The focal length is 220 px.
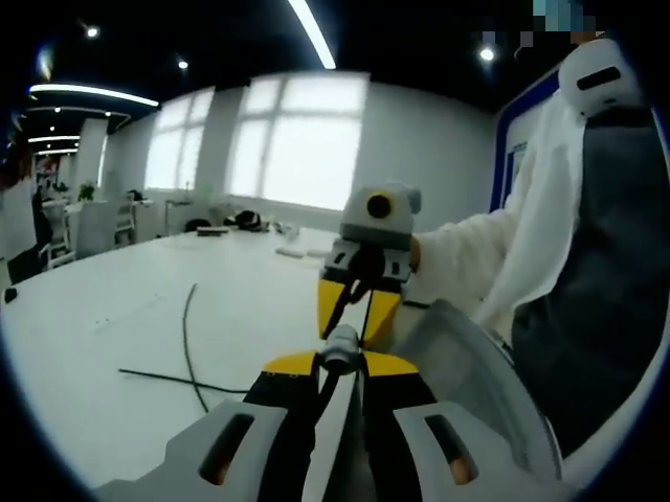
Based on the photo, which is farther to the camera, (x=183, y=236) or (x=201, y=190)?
(x=201, y=190)

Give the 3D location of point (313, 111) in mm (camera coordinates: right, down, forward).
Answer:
(-293, -1662, 2213)

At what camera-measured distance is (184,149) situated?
2.54 meters

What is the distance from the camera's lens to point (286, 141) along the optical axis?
234.0 cm

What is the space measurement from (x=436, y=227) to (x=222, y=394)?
95.09 inches

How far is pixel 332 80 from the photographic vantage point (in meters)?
2.08

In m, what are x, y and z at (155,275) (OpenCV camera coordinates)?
(-0.659, 0.082, 0.593)

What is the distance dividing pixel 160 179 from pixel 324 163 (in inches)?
114.04

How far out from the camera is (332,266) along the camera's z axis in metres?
0.20

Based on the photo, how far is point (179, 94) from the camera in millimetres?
2326

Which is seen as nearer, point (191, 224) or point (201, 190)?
point (191, 224)

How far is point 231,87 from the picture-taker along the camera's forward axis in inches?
87.86

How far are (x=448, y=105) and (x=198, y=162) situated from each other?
11.126 feet

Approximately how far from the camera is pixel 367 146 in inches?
86.96

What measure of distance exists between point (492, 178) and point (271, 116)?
2.74 m

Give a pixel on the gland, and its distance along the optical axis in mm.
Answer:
[341,345], 108 mm

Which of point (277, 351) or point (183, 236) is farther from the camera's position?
point (183, 236)

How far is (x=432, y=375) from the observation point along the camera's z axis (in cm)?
24.3
